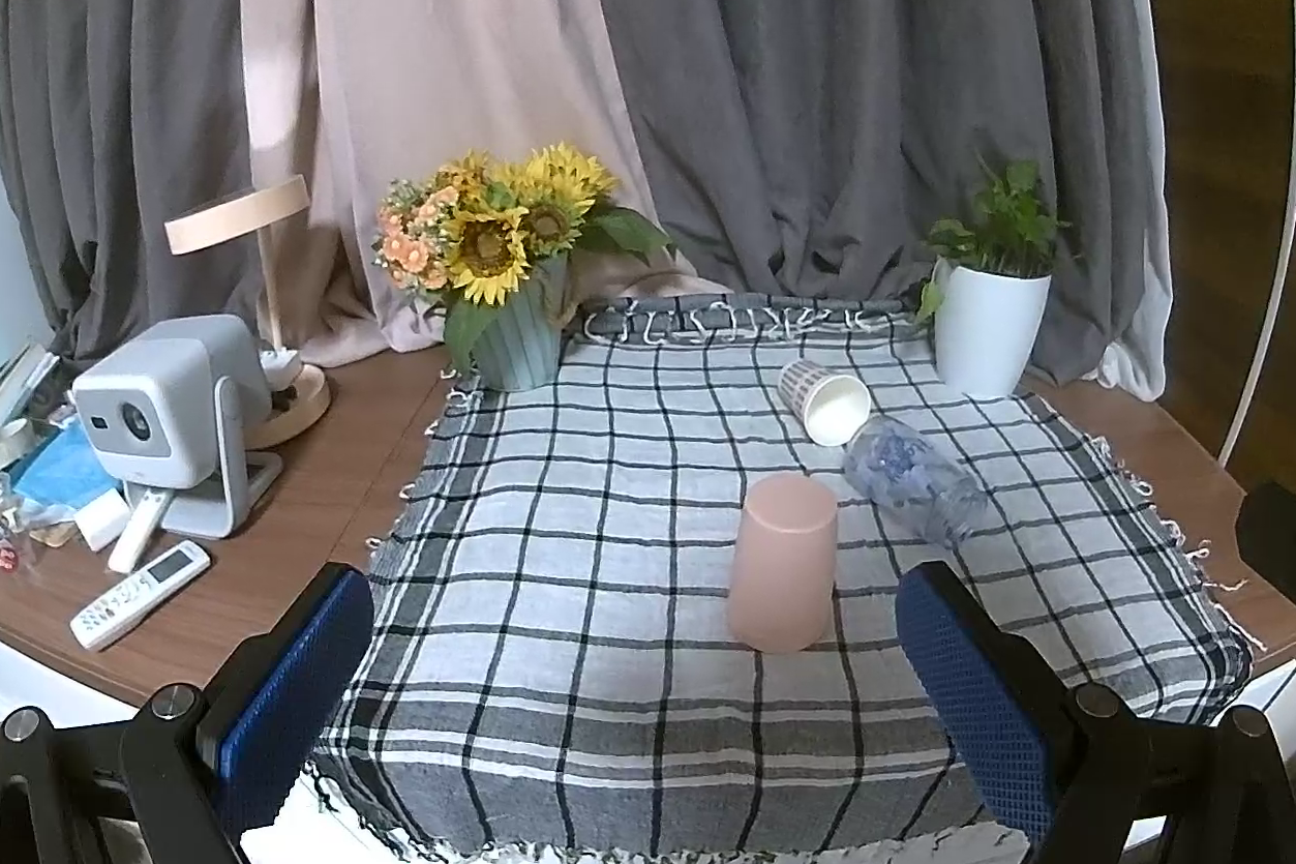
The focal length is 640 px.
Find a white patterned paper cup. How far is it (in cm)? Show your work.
Position in the image: (834, 400)
Endpoints: (800, 421), (848, 372)
Apparent span = sqrt((848 - 800)^2 + (421 - 372)^2) = 69 px
Actual span: about 6.6 cm
Distance = focal length * actual span / apparent span = 640 * 6.6 / 69 = 61.2 cm
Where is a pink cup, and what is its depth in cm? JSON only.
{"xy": [782, 583], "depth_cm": 36.3}
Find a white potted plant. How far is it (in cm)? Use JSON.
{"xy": [989, 289], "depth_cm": 58.9}
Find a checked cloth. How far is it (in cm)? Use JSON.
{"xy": [551, 686], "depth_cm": 37.4}
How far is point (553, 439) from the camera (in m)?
0.635
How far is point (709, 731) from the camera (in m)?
0.338
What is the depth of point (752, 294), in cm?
82.7
